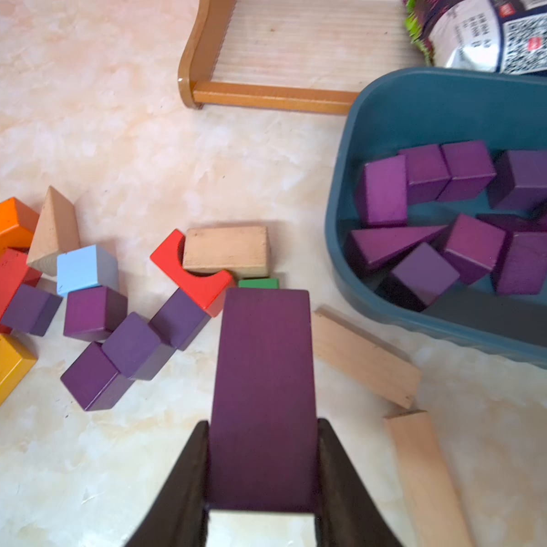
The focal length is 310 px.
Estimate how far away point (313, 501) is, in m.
0.074
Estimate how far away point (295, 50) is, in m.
0.321
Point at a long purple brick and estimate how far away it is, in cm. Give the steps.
Position in the image: (263, 415)
Endpoints: (214, 397), (315, 402)
Size in the image = √((315 - 214)² + (402 - 397)²) = 101 px
Physical size ≈ 2.8 cm
Depth = focal length · physical size / size in the image = 310 · 2.8 / 101 = 8.6 cm
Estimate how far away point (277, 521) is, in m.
0.183
